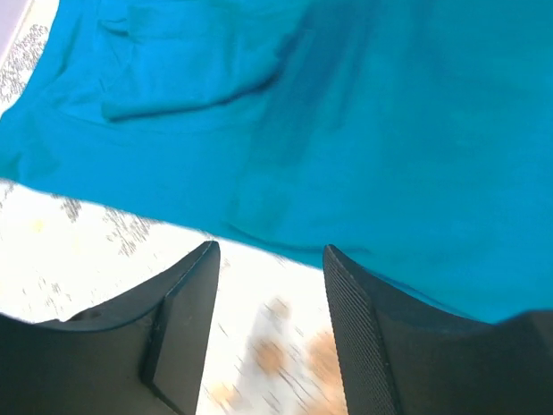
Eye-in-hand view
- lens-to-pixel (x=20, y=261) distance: 11 in.
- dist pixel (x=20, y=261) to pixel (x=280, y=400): 9 in.
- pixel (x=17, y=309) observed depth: 10 in.
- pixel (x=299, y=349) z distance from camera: 8 in.
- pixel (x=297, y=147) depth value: 9 in.
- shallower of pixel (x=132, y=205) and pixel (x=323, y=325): Pixel (x=323, y=325).
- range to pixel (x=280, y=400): 8 in.
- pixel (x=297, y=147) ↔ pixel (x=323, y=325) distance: 4 in.
